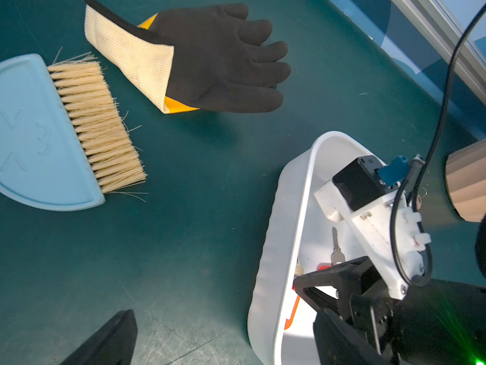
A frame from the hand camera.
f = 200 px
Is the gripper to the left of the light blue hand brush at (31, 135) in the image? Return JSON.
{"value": false}

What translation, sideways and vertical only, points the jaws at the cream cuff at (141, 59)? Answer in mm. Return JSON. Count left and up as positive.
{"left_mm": 73, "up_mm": 106}

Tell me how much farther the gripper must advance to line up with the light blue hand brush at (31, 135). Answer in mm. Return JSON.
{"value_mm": 94}

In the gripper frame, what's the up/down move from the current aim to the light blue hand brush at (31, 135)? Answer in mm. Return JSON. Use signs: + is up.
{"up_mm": 55}

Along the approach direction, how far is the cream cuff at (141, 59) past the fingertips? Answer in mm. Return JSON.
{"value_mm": 144}

